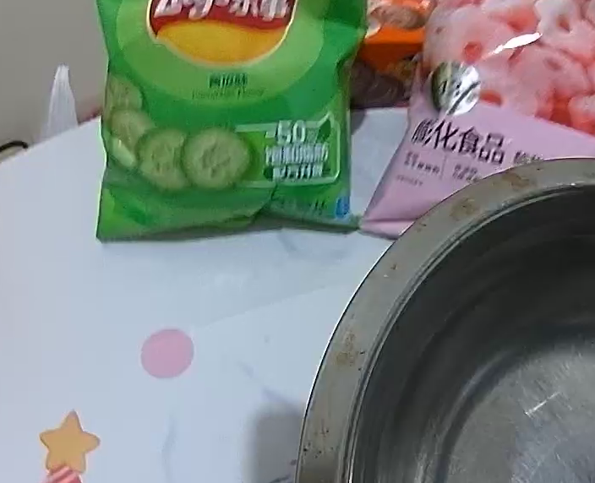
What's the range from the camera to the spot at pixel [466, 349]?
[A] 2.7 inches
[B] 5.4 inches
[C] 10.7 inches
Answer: B
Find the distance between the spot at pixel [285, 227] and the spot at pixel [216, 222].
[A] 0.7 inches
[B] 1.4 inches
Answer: B
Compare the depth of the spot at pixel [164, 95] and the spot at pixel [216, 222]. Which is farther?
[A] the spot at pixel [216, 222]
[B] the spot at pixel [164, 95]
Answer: A
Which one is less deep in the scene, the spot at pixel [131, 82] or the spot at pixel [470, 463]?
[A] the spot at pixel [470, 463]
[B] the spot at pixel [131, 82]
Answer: A
